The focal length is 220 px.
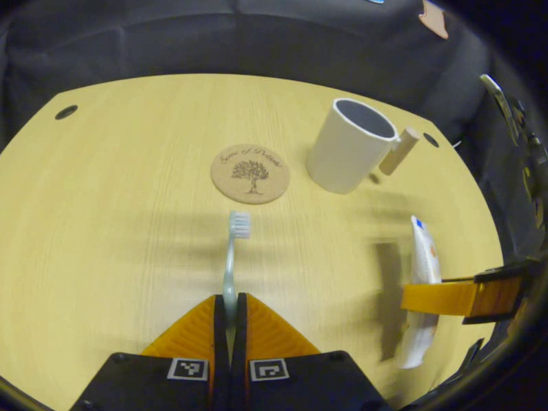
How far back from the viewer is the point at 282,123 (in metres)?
0.359

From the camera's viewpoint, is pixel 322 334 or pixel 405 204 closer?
pixel 322 334

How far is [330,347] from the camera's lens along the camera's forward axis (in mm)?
178

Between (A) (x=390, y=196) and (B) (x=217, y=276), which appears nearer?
(B) (x=217, y=276)

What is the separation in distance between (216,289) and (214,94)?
39.5 centimetres

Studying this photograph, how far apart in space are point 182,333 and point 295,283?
140 mm

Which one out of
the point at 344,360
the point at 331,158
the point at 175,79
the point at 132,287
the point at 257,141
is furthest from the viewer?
the point at 175,79

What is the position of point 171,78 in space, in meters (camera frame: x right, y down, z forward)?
(-0.215, -0.337, 0.388)

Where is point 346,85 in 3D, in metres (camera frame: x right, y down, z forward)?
(0.209, -0.356, 0.482)

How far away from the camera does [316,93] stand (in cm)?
45.9

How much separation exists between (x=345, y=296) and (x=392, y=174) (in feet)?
0.900

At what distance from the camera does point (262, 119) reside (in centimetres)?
35.3

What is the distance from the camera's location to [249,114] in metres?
0.355

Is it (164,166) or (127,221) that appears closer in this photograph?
(127,221)

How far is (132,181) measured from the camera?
23.1 centimetres

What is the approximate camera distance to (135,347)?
133 mm

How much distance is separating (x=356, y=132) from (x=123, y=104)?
0.415 metres

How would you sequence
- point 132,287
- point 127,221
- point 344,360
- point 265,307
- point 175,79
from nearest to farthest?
point 344,360 → point 265,307 → point 132,287 → point 127,221 → point 175,79

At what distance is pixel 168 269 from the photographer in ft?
0.611

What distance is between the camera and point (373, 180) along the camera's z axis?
1.105 ft

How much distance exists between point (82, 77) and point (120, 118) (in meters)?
0.225

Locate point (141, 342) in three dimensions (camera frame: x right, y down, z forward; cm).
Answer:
(-11.4, 14.6, 13.8)

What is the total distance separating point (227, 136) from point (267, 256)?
0.680 feet
